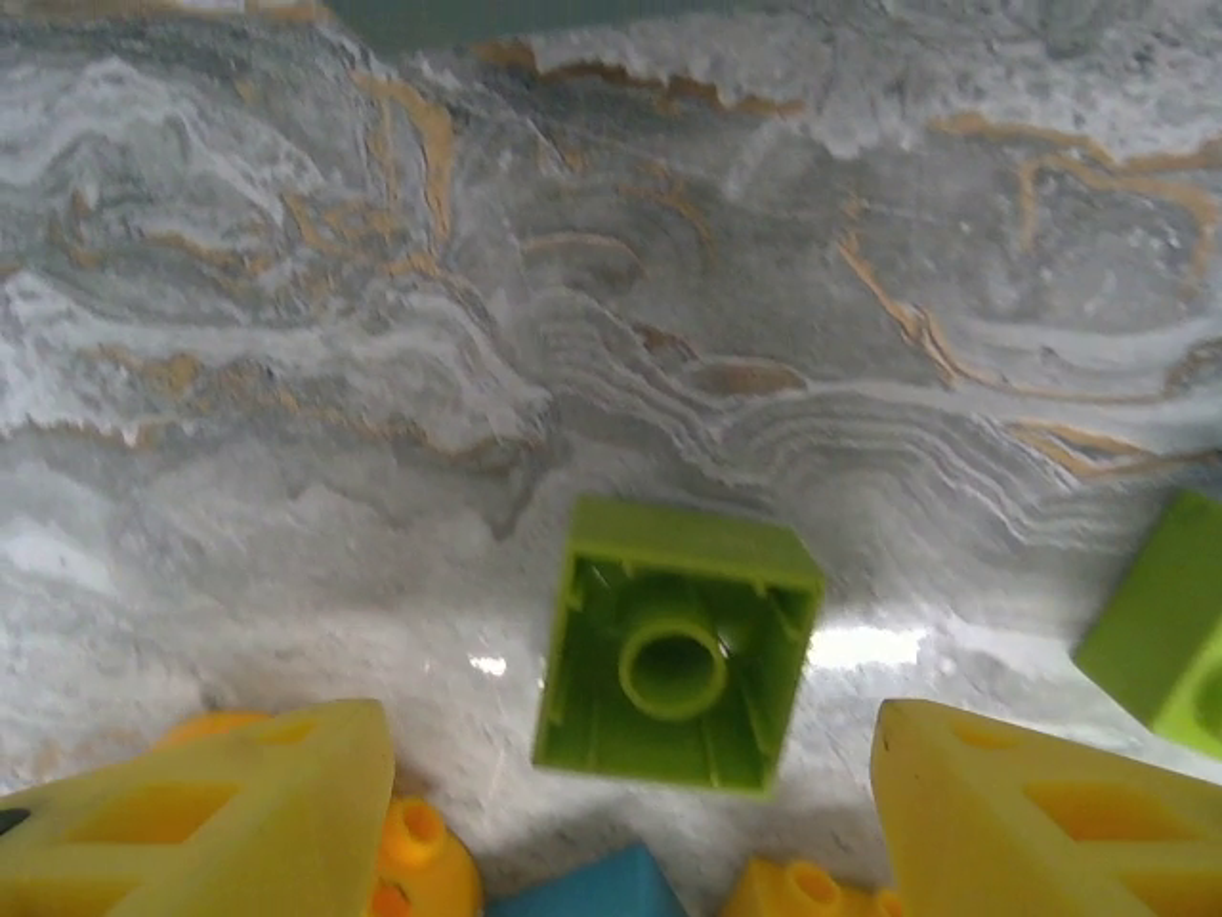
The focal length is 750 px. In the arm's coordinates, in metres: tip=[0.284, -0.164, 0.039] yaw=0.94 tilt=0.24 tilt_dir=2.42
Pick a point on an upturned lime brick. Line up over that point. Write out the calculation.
Upturned lime brick: pixel (673, 646)
Where the gripper would land: (630, 724)
Error right in the image ≈ 0.006 m
Error up in the image ≈ 0.008 m
Image right, in the arm's axes = (cos(yaw), sin(yaw)) = (cos(0.94), sin(0.94)) = (0.590, 0.808)
Image up, in the arm's axes = (-sin(yaw), cos(yaw)) = (-0.808, 0.590)
Move = error right × image right + error up × image up = 0.006 × (0.590, 0.808) + 0.008 × (-0.808, 0.590) = (-0.003, 0.010) m
New position = tip + move = (0.284, -0.164) + (-0.003, 0.010) = (0.281, -0.154) m
Length of the move = √((-0.003)² + 0.010²) = 0.010 m
Already lined up (within 0.02 m)? 0.010 < 0.02, so yes
